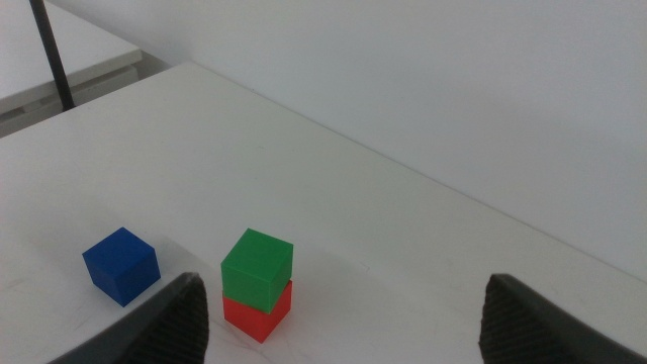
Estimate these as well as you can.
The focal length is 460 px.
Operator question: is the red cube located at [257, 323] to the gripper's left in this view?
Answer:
Yes
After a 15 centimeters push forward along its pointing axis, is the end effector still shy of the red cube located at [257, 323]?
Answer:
Yes
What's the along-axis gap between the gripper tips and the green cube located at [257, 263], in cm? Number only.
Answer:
26.8
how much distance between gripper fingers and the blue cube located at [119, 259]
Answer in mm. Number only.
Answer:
411
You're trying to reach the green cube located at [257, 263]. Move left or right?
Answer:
left
